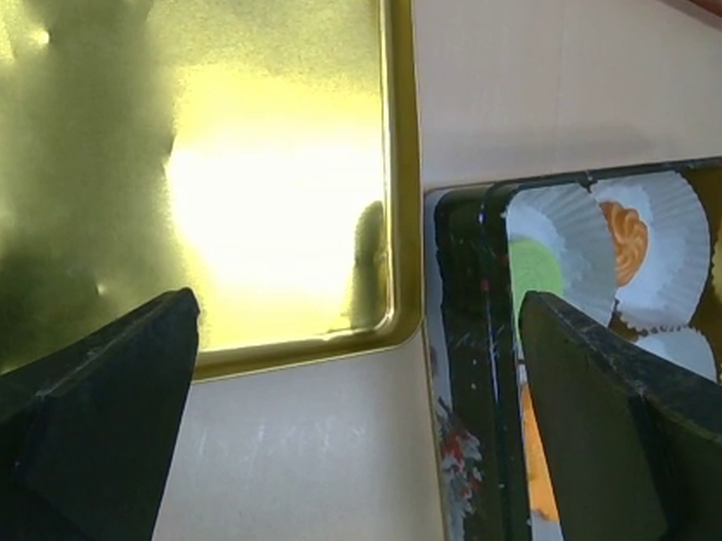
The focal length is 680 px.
> Check whether the distance from the camera to the point at x=622, y=479 is below 18 cm. Reply YES or NO.
YES
> Where along the depth axis is the point at x=570, y=182, counting from the camera?
about 25.4 cm
> Calculate the distance from the point at x=622, y=479 to the point at x=265, y=146.
about 18.6 cm
